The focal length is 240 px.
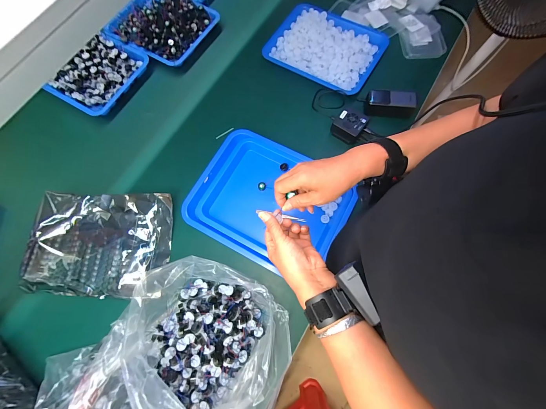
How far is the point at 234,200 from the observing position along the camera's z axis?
0.640 meters

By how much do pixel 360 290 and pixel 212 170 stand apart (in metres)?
0.488

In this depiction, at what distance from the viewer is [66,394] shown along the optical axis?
463mm

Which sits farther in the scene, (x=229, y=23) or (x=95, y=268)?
(x=229, y=23)

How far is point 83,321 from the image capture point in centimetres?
68.1

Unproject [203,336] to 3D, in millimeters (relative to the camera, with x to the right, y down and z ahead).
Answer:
(-135, 257, 461)

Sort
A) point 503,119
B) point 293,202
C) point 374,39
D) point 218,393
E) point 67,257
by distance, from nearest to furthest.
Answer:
point 503,119 < point 293,202 < point 218,393 < point 67,257 < point 374,39

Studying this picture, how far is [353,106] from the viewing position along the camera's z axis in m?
0.710

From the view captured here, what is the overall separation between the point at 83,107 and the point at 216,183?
18.56 inches

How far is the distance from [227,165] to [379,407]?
569 mm

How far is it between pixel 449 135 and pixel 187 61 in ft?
2.524

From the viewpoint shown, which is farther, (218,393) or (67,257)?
(67,257)

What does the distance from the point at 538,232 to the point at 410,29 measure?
0.882m

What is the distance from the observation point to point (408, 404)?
8.98 inches

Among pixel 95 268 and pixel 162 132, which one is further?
pixel 162 132

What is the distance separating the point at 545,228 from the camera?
0.155 metres

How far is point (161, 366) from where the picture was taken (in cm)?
49.7

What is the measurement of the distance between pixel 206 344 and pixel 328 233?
1.157 feet

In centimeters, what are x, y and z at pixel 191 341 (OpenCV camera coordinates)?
(-16.1, 27.1, 46.9)

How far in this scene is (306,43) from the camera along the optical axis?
73.9 cm

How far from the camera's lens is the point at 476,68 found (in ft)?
2.842

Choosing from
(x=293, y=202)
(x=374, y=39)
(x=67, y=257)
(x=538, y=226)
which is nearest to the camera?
(x=538, y=226)

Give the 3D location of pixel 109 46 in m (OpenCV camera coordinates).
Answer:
(-0.516, -0.498, 0.747)
